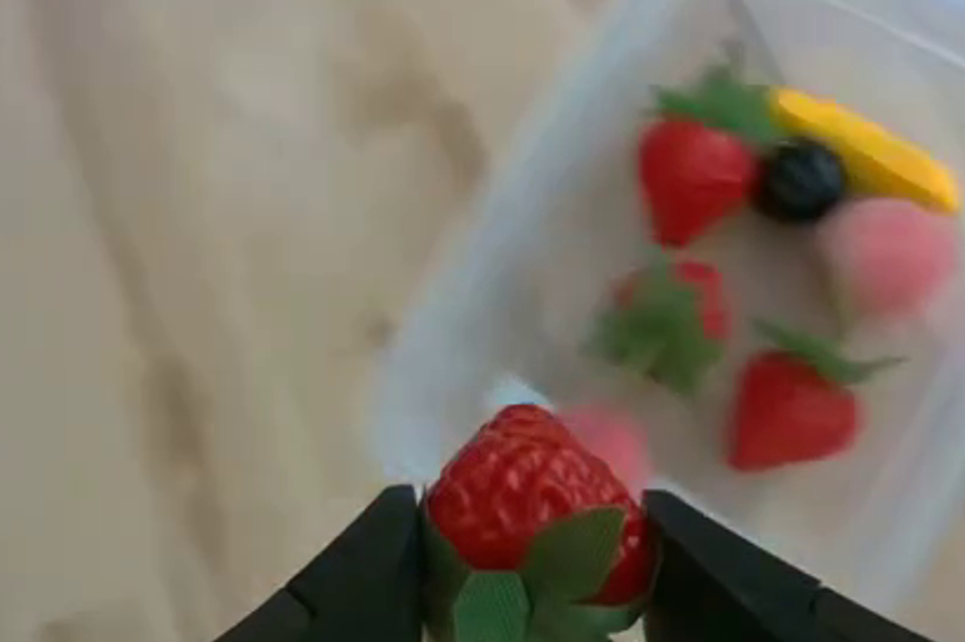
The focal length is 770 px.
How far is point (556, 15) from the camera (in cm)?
24.2
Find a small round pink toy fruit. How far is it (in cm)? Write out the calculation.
Location: (888, 243)
Opposite edges: (887, 198), (887, 318)
Apparent size = 318 - 198 = 120 px
True size ≈ 3.1 cm
Distance from the camera = focal length * true size / apparent size = 770 * 3.1 / 120 = 19.9 cm
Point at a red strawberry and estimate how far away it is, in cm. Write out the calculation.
Location: (695, 158)
Opposite edges: (645, 190), (757, 161)
Apparent size = sqrt((757 - 645)^2 + (190 - 161)^2) = 116 px
True size ≈ 3.0 cm
Distance from the camera = focal length * true size / apparent size = 770 * 3.0 / 116 = 19.9 cm
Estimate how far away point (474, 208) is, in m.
0.235
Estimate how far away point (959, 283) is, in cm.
21.8
